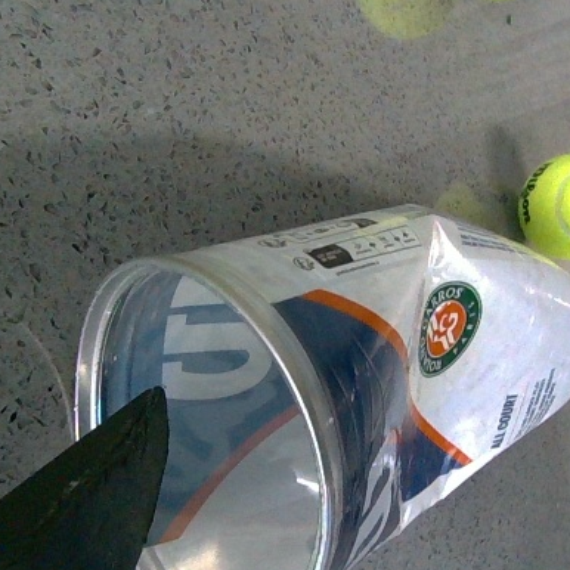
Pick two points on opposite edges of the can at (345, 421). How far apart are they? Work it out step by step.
Physical size ≈ 7.3 cm
Opposite edges: (306, 228), (372, 548)
Apparent size = √((372 - 306)² + (548 - 228)²) = 327 px
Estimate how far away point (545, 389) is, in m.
0.22
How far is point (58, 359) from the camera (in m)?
0.14
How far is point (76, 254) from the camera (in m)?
0.14
